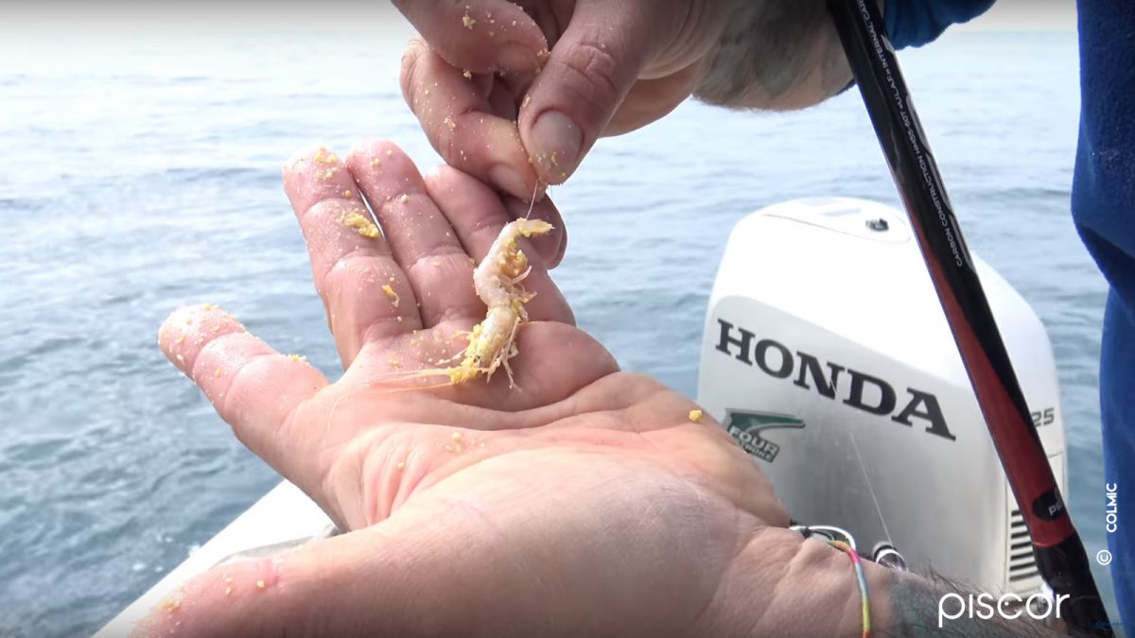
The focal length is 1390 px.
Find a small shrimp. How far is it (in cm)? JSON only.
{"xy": [498, 304], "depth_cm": 36.1}
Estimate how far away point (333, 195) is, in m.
0.389
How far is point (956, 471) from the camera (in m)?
0.452
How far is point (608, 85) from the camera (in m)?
0.346
